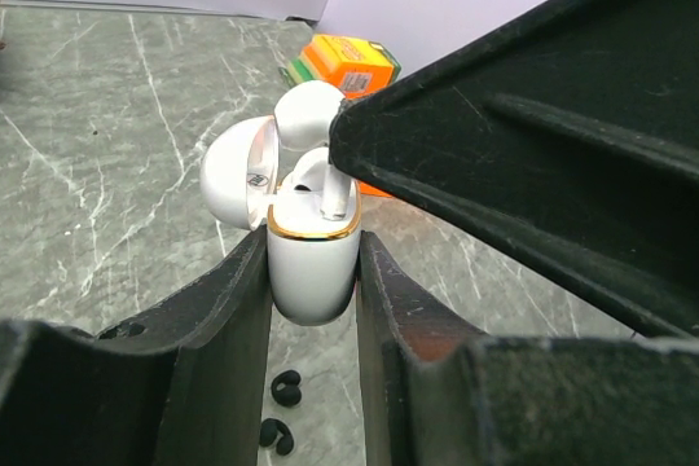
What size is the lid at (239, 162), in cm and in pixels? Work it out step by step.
Physical size ≈ 3.0 cm
Endpoints: (239, 122), (239, 227)
Size in pixels = 227 - 122 = 105 px
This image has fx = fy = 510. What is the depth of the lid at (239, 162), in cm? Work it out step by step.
Depth = focal length × physical size / size in pixels = 510 × 3.0 / 105 = 14.6 cm
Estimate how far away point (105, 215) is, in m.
0.428
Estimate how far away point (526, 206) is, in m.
0.093
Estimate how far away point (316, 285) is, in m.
0.120
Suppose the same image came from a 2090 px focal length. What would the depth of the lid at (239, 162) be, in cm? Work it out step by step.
Depth = focal length × physical size / size in pixels = 2090 × 3.0 / 105 = 59.7 cm
